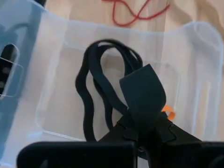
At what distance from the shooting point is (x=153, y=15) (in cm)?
20.6

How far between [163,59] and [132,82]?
133mm

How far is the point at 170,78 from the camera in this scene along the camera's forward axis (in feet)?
0.60

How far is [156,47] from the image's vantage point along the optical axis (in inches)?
7.71

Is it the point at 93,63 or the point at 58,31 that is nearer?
the point at 93,63

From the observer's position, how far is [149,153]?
80 mm

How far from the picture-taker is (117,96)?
0.564 ft

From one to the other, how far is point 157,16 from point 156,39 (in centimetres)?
3.5

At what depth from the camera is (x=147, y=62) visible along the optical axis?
19.3cm

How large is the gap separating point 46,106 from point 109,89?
0.296 ft

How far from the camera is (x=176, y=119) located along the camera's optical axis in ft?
0.57

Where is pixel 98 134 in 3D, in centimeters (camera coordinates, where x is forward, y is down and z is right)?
(18.5, 6.1, -1.6)

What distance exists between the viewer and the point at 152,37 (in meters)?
0.20

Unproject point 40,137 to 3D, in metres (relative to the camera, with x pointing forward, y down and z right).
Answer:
(0.196, 0.067, -0.089)

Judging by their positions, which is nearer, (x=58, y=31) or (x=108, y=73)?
(x=108, y=73)

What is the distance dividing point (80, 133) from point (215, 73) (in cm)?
18.3

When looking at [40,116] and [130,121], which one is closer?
[130,121]

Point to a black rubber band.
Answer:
[96, 88]
